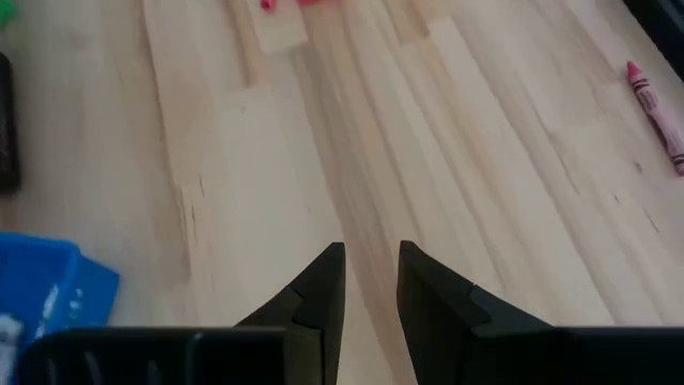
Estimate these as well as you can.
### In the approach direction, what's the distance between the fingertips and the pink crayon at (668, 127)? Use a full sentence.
In the gripper's forward direction, the gap from the tips to the pink crayon at (668, 127) measures 150 millimetres.

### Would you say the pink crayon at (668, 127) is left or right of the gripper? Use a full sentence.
The side of the gripper that the pink crayon at (668, 127) is on is the right.

